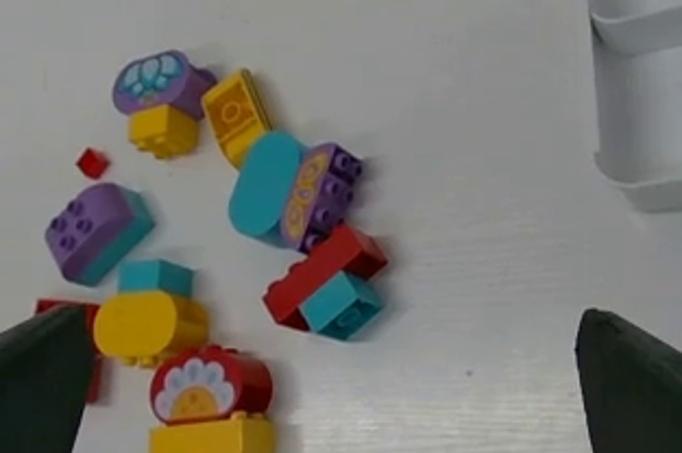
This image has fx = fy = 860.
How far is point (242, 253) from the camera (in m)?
0.519
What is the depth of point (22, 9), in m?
0.676
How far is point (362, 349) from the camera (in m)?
0.467
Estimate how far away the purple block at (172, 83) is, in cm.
58.2
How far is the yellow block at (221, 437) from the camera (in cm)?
49.3
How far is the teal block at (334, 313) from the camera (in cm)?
44.9
